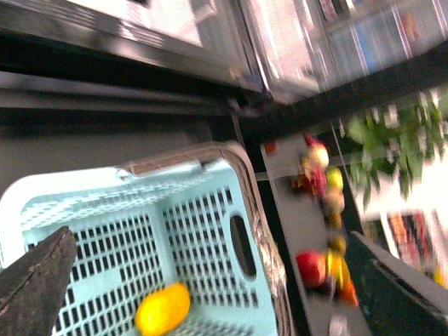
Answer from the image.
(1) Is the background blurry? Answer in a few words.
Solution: Yes, it's blurry.
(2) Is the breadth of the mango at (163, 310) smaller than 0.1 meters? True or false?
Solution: true
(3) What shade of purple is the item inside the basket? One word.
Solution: Yellow
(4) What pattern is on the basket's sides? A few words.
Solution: Rows of narrow slots
